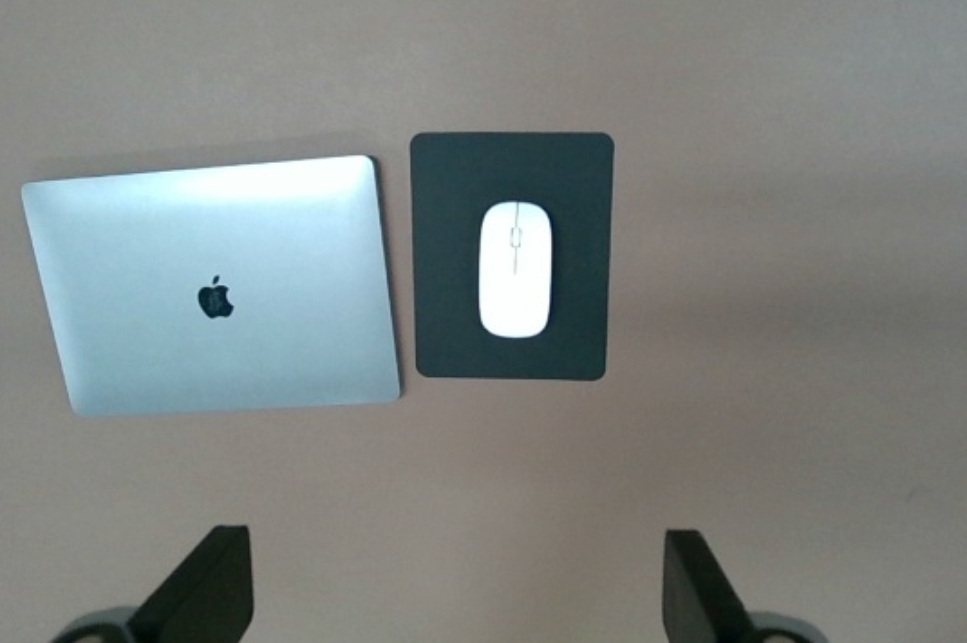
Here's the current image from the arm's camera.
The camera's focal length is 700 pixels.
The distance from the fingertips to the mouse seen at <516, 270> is 40.8 cm.
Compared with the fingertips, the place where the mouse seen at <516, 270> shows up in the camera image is higher.
